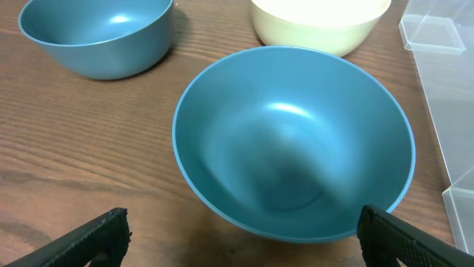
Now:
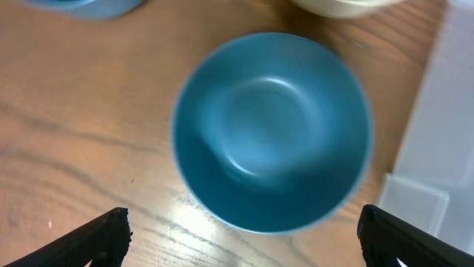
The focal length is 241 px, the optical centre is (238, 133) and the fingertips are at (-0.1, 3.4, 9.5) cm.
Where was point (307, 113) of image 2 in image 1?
[322, 134]
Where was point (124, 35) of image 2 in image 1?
[130, 92]
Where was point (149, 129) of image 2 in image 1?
[145, 169]
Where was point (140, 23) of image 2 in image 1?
[147, 82]
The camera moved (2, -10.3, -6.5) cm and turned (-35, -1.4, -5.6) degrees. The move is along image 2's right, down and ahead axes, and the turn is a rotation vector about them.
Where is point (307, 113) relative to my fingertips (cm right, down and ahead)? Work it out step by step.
Match in image 1: (322, 134)
Lens distortion: small
Corrected for the turn = (322, 134) rotated by (35, 1.4, 5.6) degrees = (355, -23)
Shift in y = -23 - 113 = -136 px
Pixels from centre = -23 - 133 = -156 px
Depth = (focal length · move down - pixels from centre · move ahead) / shift = (241 · (-10.3) - (-156) · (-6.5)) / (-136) = (-2482.3 - 1014) / (-136) = -3496.3 / (-136) = 25.7 cm
Right of the camera = (x - centre x) · depth / focal length = (307 - 238) · 25.7 / 241 = 7.4 cm
Down from the camera = (y - centre y) · depth / focal length = (113 - 133) · 25.7 / 241 = -2.1 cm
Offset = (right, down, depth) - fingertips = (7.4, -2.1, 25.7) - (-0.1, 3.4, 9.5) = (7.5, -5.5, 16.2) cm
Between the fingers? no
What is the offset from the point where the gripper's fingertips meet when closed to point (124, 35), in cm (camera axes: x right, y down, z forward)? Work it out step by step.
Match in image 1: (130, 92)
Lens distortion: small
Corrected for the turn = (130, 92) rotated by (35, 1.4, 5.6) degrees = (111, -120)
Shift in y = -120 - 35 = -155 px
Pixels from centre = -120 - 133 = -253 px
Depth = (focal length · move down - pixels from centre · move ahead) / shift = (241 · (-10.3) - (-253) · (-6.5)) / (-155) = (-2482.3 - 1644.5) / (-155) = -4126.8 / (-155) = 26.6 cm
Right of the camera = (x - centre x) · depth / focal length = (124 - 238) · 26.6 / 241 = -12.6 cm
Down from the camera = (y - centre y) · depth / focal length = (35 - 133) · 26.6 / 241 = -10.8 cm
Offset = (right, down, depth) - fingertips = (-12.6, -10.8, 26.6) - (-0.1, 3.4, 9.5) = (-12.5, -14.2, 17.1) cm
Between the fingers? no
